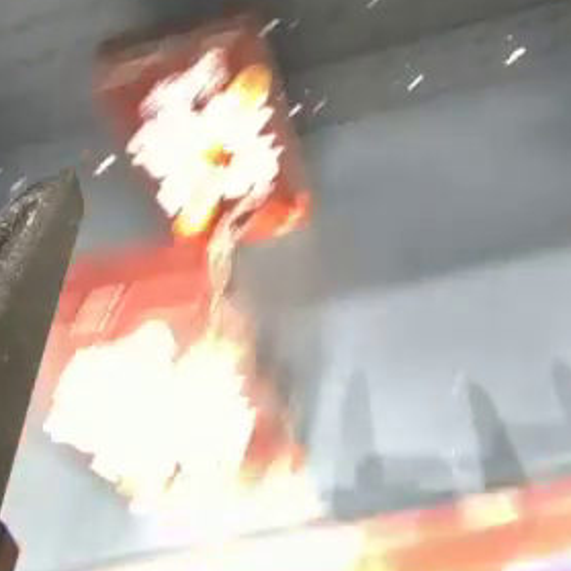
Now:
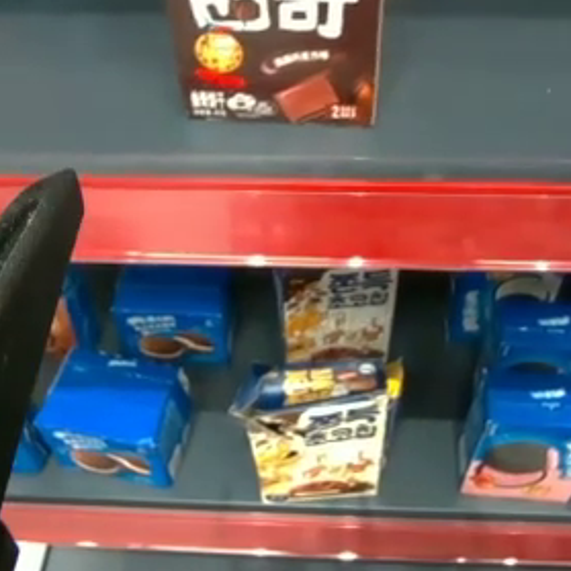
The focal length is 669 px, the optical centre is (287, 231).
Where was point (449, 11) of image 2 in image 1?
[346, 294]
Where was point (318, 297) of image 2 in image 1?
hidden
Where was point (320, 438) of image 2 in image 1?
out of view
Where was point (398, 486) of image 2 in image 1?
out of view
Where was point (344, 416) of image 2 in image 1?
out of view
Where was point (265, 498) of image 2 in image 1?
out of view
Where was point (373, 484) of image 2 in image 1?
out of view
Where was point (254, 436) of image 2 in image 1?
out of view
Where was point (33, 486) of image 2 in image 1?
out of view
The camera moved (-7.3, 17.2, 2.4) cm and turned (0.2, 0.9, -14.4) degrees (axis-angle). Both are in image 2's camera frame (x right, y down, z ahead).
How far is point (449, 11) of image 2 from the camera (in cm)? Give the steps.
Same point in image 1: (346, 294)
Lens distortion: small
With the camera's turn undone = (346, 294) rotated by (-0.2, -0.9, 14.4) degrees = (318, 308)
Disparity in y = 308 - 11 = 297 px
Pixels from centre = 308 - 231 = 77 px
Depth = (focal length · move down - pixels from centre · move ahead) / disparity = (669 · 17.2 - 77 · 2.4) / 297 = (11506.8 - 184.8) / 297 = 11322 / 297 = 38.1 cm
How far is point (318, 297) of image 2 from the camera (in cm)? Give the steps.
Same point in image 1: hidden, so can't triangulate
Depth ≈ 60.7 cm
